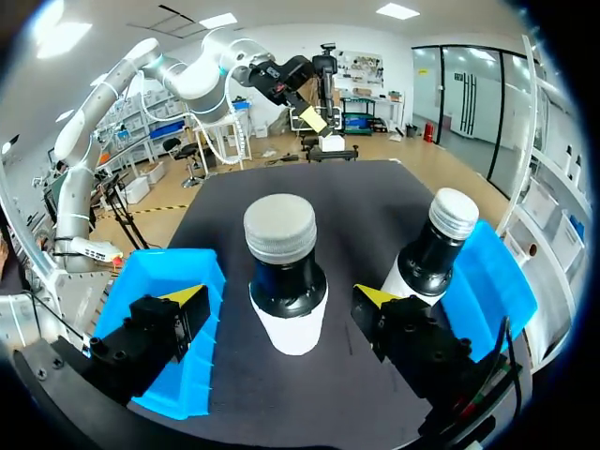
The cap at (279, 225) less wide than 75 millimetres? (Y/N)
Y
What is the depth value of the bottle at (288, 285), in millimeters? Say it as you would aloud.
one hundred fourteen millimetres
